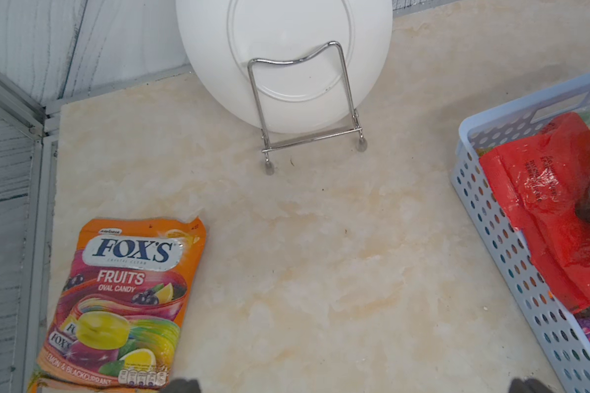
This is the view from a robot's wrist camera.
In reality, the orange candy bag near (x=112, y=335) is 12 cm wide.
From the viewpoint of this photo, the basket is 33 cm away.
